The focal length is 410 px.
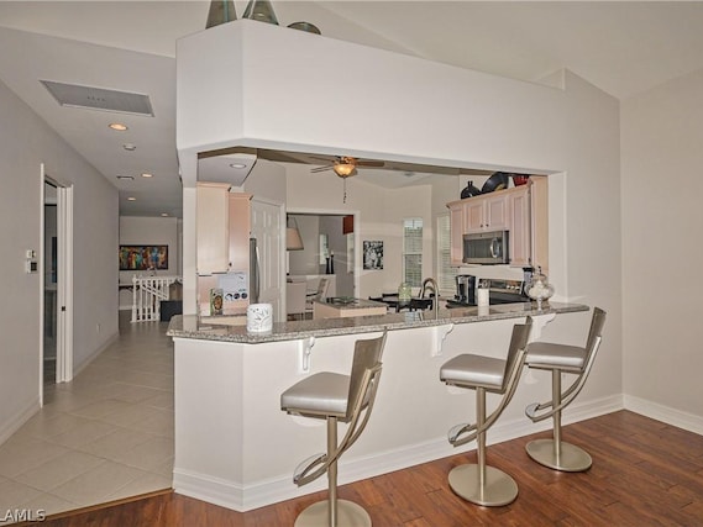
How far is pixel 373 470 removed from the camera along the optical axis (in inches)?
104

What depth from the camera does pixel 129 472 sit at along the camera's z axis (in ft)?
8.82

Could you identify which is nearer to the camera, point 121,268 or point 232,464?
point 232,464

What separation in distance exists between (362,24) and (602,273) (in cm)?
300

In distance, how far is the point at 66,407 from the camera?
12.6 ft

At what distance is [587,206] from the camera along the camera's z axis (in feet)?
11.7

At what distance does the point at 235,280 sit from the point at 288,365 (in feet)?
8.38

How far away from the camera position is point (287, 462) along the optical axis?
2.43 metres

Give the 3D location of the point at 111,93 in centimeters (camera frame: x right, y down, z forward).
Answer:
(-189, -135, 326)

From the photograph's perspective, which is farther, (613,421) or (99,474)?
(613,421)

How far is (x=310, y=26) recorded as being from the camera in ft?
8.70

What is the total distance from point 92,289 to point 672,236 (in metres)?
6.62

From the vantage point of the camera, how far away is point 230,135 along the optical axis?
231cm

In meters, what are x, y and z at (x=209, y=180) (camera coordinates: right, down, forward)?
(-1.38, -0.80, 4.00)

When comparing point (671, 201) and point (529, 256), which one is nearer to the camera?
point (671, 201)

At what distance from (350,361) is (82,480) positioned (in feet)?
6.03

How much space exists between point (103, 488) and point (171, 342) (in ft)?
15.3

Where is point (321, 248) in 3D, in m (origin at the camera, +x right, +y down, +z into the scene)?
(-0.84, -0.42, 11.76)

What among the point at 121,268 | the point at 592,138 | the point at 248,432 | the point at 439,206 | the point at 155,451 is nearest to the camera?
the point at 248,432

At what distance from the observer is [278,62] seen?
2.37 meters

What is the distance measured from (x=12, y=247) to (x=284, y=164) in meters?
4.24

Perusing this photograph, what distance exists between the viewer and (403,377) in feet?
9.08

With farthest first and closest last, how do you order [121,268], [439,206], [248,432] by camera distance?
1. [121,268]
2. [439,206]
3. [248,432]
